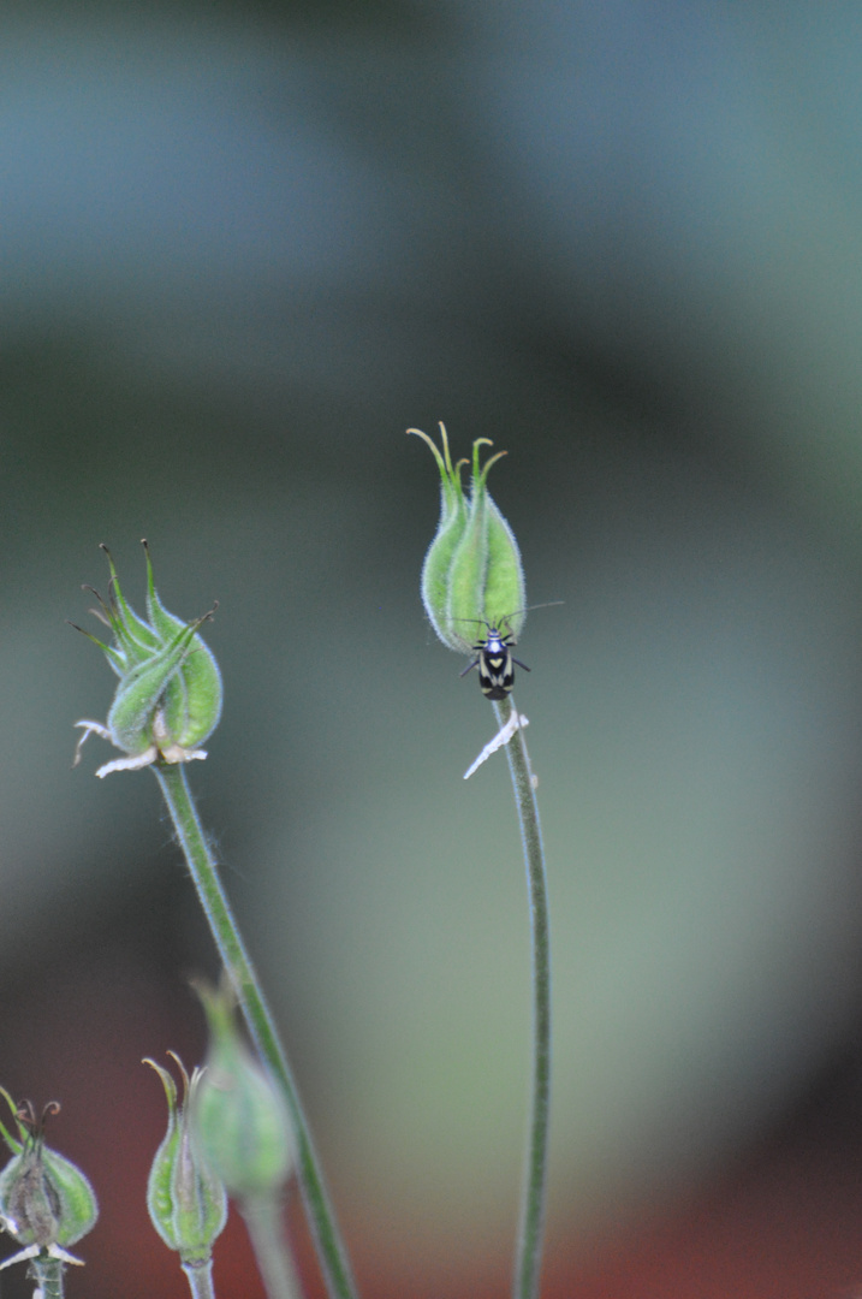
So how far away from us is the immature seed capsule located at (156, 682) in this picture? (in cm) No need to be exact. Roughly 14 cm
what depth is the small black insect located at (499, 658) at
(in cm) No need to be exact. Roughly 14 cm
Report the depth value at the point at (470, 552). (in cm) No need to be exact. Roughly 15 cm
